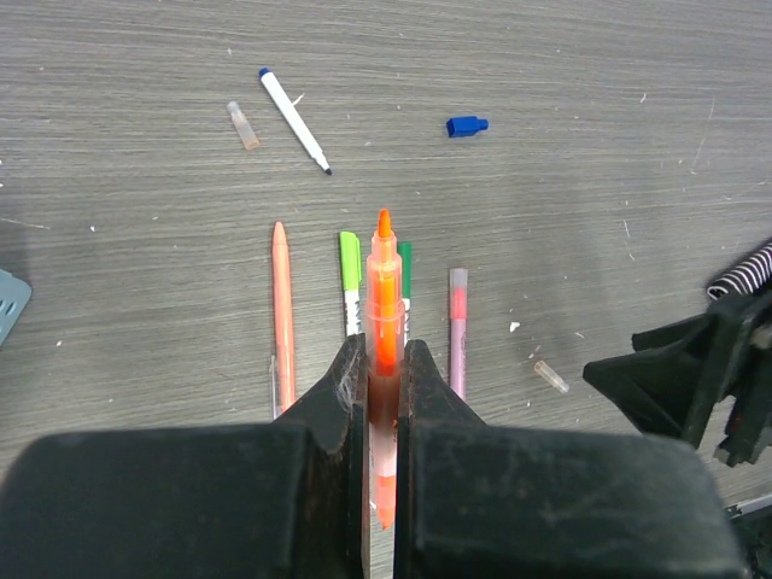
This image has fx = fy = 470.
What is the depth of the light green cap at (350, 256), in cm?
33.2
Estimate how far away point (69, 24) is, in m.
0.303
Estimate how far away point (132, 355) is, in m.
0.292
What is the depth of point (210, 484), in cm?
3.3
